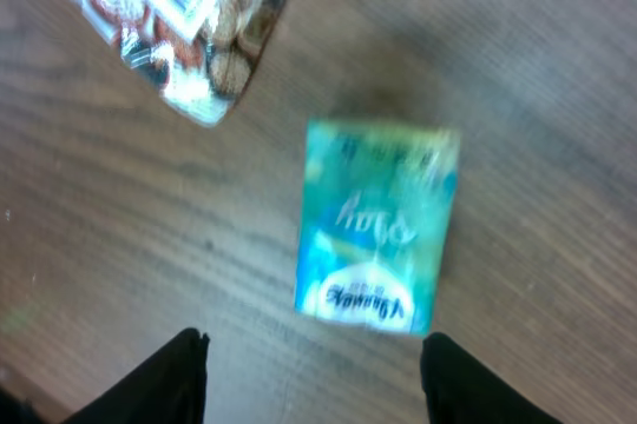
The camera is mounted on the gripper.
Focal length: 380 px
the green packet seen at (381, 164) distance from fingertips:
60 mm
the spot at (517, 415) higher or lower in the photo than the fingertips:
lower
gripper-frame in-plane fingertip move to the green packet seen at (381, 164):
right by 18 mm / up by 33 mm
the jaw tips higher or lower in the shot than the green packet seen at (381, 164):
lower
